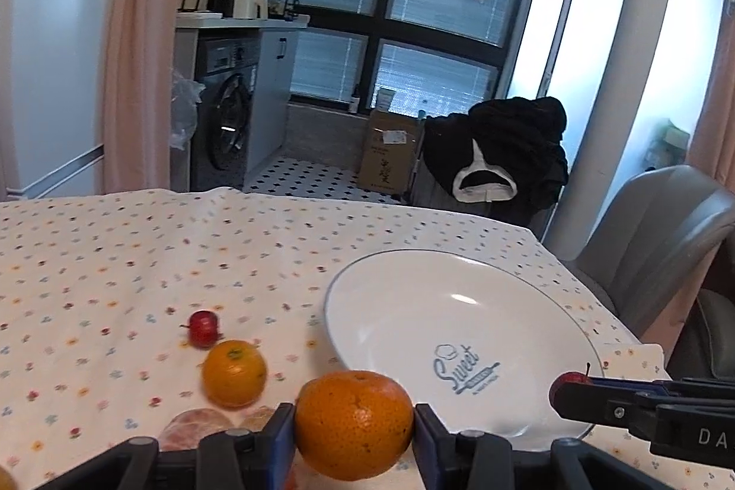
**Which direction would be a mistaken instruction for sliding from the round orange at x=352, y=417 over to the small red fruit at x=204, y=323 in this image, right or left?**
right

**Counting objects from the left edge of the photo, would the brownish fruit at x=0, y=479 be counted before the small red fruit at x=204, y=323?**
yes

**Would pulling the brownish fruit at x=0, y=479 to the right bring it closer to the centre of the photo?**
yes

